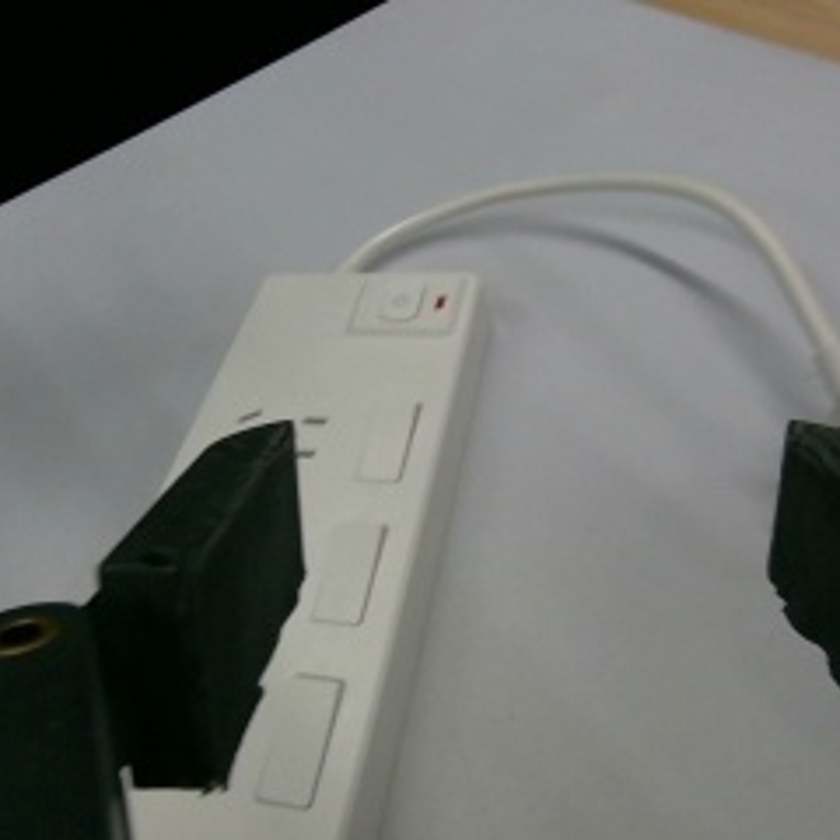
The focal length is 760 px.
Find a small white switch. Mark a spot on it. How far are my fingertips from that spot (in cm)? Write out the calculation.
Where the fingertips would meet: at (531, 463), depth ≈ 11.2 cm
Small white switch: at (351, 554), depth ≈ 20.8 cm
Ahead = object depth − fingertip depth = 20.8 − 11.2 = 9.6 cm
Right of the fingertips ≈ -4.1 cm
Down from the fingertips ≈ 3.0 cm
Straight-line distance = √(ahead² + right² + down²) = √(9.6² + (-4.1)² + 3.0²) = 10.9 cm
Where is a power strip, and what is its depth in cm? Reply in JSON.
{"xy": [355, 351], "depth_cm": 25.7}
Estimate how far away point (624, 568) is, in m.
0.218
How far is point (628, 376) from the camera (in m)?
0.262
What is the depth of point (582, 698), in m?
0.198
